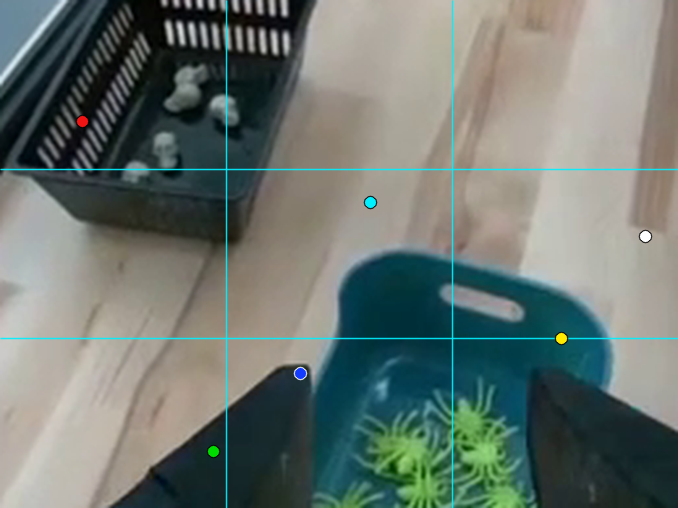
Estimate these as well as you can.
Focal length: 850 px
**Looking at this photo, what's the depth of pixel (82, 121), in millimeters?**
424mm

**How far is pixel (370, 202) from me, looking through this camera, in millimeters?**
420mm

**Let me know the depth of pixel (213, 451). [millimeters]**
79mm

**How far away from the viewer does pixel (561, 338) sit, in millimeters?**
322mm

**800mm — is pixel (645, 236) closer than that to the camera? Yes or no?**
Yes

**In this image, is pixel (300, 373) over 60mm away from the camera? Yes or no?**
Yes

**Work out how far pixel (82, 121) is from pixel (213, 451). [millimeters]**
374mm

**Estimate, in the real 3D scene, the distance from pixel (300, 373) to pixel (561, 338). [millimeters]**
237mm

